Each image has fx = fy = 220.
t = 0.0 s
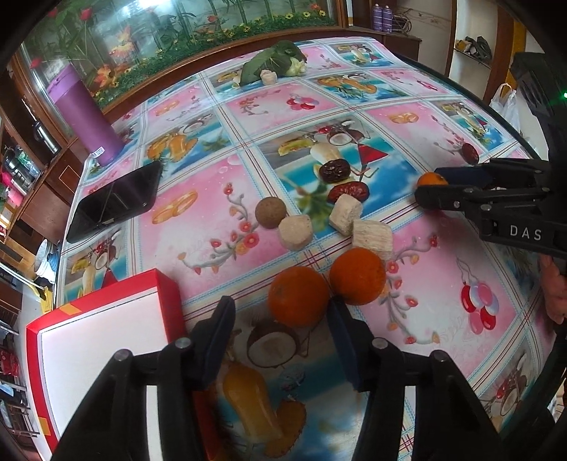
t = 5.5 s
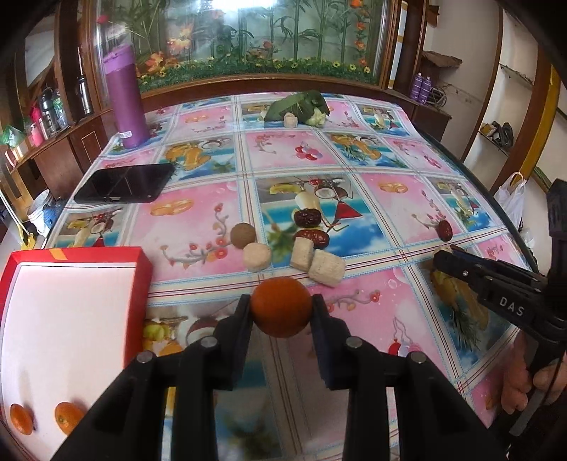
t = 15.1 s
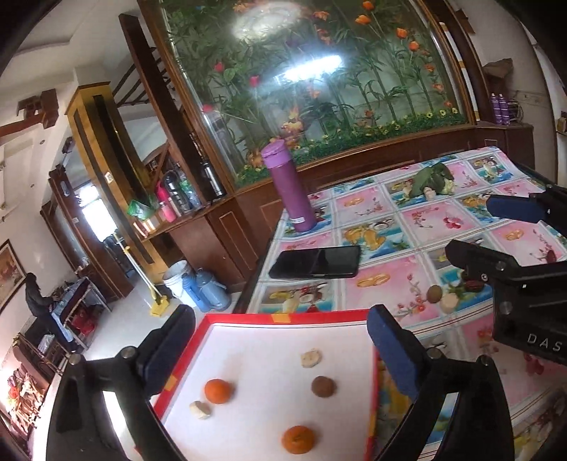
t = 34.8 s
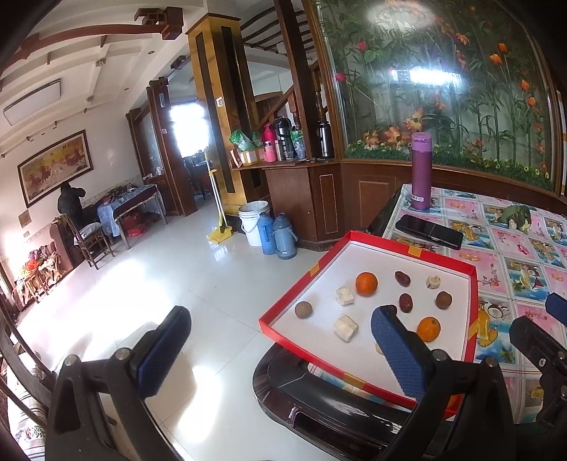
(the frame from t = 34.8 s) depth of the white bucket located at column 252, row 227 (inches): 78.0
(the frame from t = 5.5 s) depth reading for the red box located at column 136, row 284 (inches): 5.4
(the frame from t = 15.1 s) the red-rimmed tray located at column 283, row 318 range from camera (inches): 11.2
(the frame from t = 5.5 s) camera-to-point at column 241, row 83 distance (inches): 36.1
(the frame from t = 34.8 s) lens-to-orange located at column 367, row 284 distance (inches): 11.1
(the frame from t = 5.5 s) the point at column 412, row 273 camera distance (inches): 7.3
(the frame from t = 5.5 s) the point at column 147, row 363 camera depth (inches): 2.4
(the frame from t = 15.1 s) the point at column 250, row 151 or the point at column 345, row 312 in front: point at column 345, row 312
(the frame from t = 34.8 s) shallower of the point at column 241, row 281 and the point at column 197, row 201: point at column 241, row 281
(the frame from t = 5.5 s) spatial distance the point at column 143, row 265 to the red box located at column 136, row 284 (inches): 0.8
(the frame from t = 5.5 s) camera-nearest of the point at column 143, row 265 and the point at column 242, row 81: point at column 143, row 265
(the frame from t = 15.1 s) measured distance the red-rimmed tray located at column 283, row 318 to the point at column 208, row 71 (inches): 62.2
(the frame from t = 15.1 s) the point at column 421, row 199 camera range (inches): 16.9
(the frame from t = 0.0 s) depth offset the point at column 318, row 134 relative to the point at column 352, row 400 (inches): 4.2
